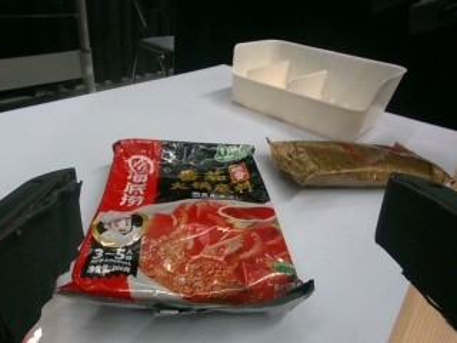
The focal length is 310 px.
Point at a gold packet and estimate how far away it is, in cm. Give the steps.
Position in the image: (323, 163)
Endpoints: (276, 164), (433, 164)
Apparent size = 433 − 276 = 157 px
Physical size ≈ 17.2 cm
Depth = focal length × physical size / apparent size = 310 × 17.2 / 157 = 34.0 cm
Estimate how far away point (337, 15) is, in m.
0.74
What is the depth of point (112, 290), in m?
0.17
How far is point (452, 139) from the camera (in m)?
0.47
